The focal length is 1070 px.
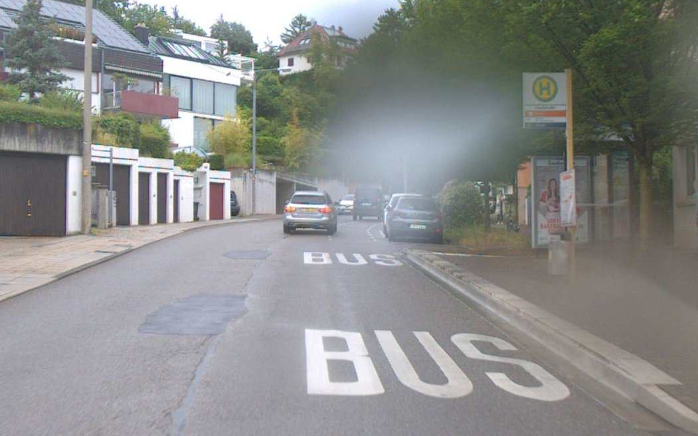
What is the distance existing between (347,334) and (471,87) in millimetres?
14655

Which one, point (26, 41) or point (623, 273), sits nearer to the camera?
point (623, 273)

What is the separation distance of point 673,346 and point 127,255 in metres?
15.0

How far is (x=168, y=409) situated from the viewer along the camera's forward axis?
7.65 m

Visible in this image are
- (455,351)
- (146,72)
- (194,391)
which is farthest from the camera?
(146,72)

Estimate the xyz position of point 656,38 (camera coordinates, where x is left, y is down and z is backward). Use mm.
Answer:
(-4596, -2567, -16188)

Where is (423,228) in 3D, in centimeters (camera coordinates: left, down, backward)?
(-234, 32, -3393)

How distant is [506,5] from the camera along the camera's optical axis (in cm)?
1792

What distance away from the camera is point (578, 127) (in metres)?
19.7

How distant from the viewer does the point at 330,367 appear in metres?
9.58

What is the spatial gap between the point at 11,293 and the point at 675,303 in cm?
911

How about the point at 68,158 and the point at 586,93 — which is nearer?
the point at 586,93

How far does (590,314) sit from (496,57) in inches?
336

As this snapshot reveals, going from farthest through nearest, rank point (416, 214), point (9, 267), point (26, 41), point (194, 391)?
1. point (26, 41)
2. point (416, 214)
3. point (9, 267)
4. point (194, 391)

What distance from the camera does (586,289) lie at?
643 inches

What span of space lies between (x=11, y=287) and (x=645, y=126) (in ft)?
35.7

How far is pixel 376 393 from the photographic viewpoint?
8.39 meters

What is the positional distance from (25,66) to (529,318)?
46.3 meters

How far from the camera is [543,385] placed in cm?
901

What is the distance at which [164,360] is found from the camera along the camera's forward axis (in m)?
9.72

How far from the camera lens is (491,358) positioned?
1032 cm

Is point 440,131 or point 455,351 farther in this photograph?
point 440,131

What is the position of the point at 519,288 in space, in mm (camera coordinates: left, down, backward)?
(-2517, 988, -15961)
